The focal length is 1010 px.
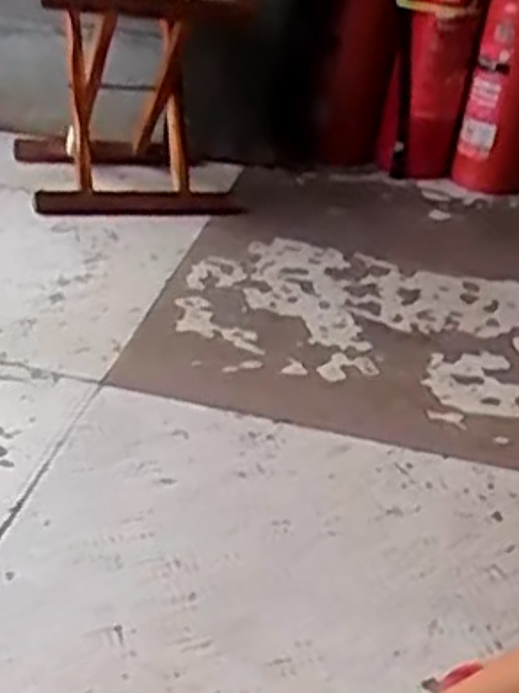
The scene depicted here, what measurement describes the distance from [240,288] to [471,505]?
46.8cm

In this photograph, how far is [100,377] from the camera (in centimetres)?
108.0

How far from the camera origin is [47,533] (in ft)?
2.740

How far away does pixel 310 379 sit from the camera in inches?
44.27

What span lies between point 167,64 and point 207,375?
53.1 cm

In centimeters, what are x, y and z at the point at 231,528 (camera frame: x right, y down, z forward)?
(-2.4, 15.8, 86.8)

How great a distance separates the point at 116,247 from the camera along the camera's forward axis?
1378 mm

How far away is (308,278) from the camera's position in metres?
1.362

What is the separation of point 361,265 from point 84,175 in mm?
422

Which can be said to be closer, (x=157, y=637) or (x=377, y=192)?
(x=157, y=637)

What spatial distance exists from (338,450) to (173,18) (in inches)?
28.27

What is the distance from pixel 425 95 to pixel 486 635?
1.129 metres

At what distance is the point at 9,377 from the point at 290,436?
29.9 centimetres

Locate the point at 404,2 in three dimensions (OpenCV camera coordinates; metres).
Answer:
(0.219, -0.523, 1.652)

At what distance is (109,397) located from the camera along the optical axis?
1.042 metres

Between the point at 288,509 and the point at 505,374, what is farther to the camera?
the point at 505,374

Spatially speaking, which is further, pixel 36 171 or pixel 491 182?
pixel 491 182

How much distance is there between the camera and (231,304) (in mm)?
1258

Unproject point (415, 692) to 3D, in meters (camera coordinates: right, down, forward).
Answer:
(0.116, 0.257, 0.737)

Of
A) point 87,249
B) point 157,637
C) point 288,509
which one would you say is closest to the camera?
point 157,637

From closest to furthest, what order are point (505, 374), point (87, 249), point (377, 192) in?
point (505, 374) < point (87, 249) < point (377, 192)

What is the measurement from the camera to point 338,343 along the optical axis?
3.991ft

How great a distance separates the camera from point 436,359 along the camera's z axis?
1206 millimetres
